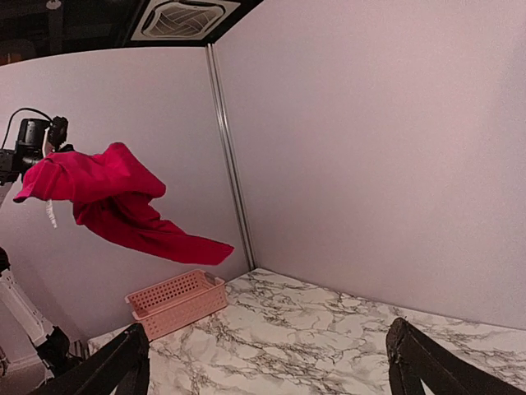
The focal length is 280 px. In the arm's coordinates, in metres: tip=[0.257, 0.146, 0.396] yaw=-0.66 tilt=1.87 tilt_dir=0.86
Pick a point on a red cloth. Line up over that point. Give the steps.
Red cloth: at (110, 188)
Going straight down, the gripper lands: below the image
Gap right in the image ~ -0.228 m
Gap up in the image ~ 0.298 m
Image right, in the arm's axes = (cos(yaw), sin(yaw)) = (cos(-0.66), sin(-0.66)) = (0.790, -0.613)
Image up, in the arm's axes = (-sin(yaw), cos(yaw)) = (0.613, 0.790)
Move = gap right * image right + gap up * image up = -0.228 * (0.790, -0.613) + 0.298 * (0.613, 0.790) = (0.003, 0.375) m
Target = tip + move = (0.257, 0.146) + (0.003, 0.375) = (0.260, 0.521) m
Distance to move = sqrt(0.003**2 + 0.375**2) = 0.375 m
Lined up to begin with (within 0.02 m)? 0.375 >= 0.02, so no
